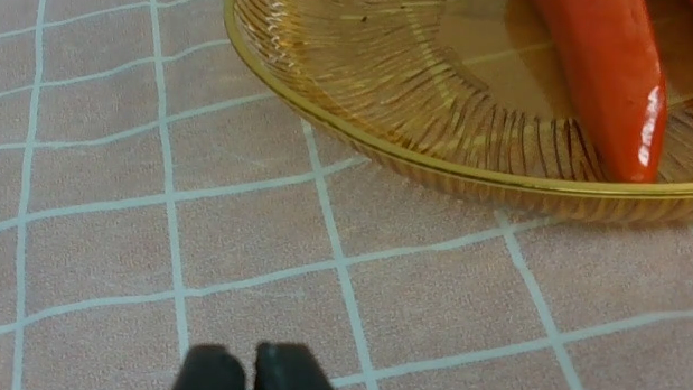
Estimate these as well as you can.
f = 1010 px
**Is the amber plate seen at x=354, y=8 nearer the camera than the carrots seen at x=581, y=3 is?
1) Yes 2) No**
2) No

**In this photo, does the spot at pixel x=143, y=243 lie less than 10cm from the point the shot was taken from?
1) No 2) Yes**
1) No

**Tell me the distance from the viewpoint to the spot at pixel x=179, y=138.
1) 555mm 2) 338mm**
2) 338mm

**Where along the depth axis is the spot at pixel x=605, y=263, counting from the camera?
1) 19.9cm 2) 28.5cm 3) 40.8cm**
2) 28.5cm

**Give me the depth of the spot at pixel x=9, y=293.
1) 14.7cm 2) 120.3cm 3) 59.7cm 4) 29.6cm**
4) 29.6cm

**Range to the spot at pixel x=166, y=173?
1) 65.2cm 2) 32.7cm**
2) 32.7cm

